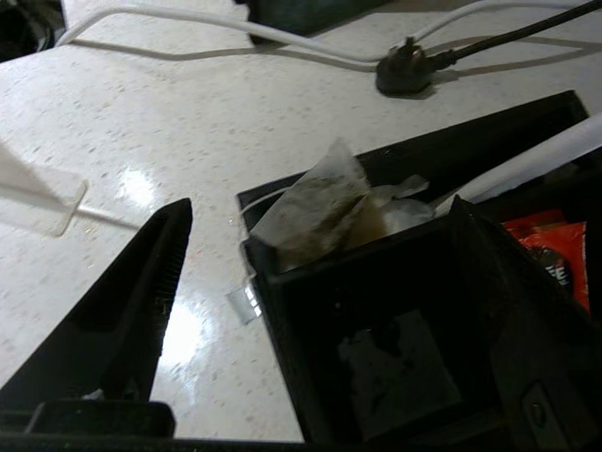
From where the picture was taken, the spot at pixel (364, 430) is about 0.20 meters away.
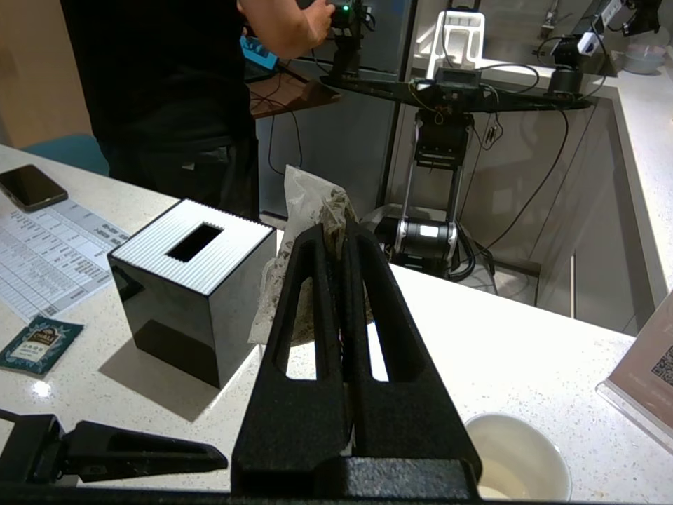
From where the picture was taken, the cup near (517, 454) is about 0.40 meters away.
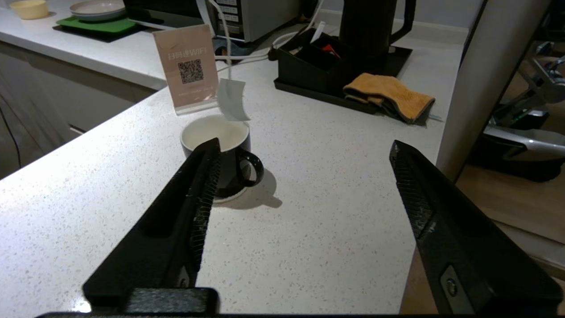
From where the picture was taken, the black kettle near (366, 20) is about 0.65 meters away.
